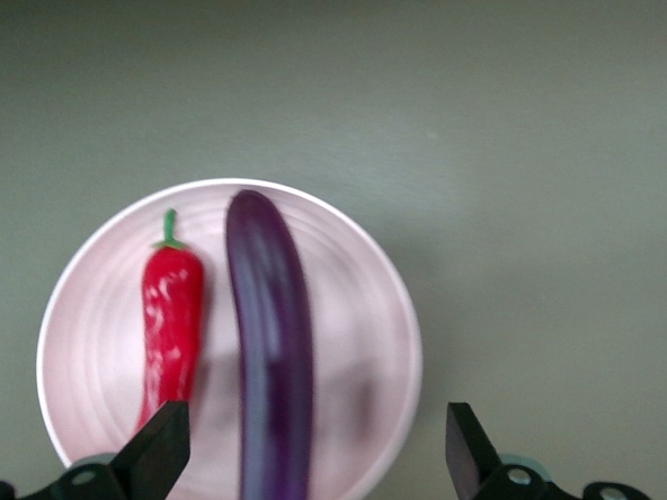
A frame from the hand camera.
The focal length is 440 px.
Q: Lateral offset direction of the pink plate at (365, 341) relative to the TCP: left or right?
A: Right, no doubt.
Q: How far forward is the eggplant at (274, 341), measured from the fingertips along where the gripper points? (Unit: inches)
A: 1.6 in.
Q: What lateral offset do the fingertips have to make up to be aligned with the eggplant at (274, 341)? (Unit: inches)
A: Estimate: 0.9 in to the left.
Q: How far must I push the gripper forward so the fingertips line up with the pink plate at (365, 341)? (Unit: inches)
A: About 3.5 in along the axis.
